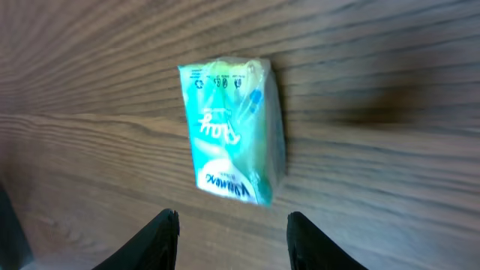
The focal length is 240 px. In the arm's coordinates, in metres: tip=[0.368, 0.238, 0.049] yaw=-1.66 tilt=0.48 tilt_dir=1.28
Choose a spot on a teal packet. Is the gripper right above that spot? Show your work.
Teal packet: pixel (229, 86)
Where the gripper would land: (265, 187)
Error right in the picture ≈ -0.019 m
Error up in the picture ≈ 0.047 m
Picture right, in the arm's axes = (cos(yaw), sin(yaw)) = (cos(-1.66), sin(-1.66)) = (-0.089, -0.996)
Picture up, in the arm's axes = (-sin(yaw), cos(yaw)) = (0.996, -0.089)
Move = error right × picture right + error up × picture up = -0.019 × (-0.089, -0.996) + 0.047 × (0.996, -0.089) = (0.049, 0.015) m
Goal = tip + move = (0.368, 0.238) + (0.049, 0.015) = (0.417, 0.253) m
Length of the move = √(0.049² + 0.015²) = 0.051 m
Lined up (within 0.02 m)? 0.051 ≥ 0.02, so no
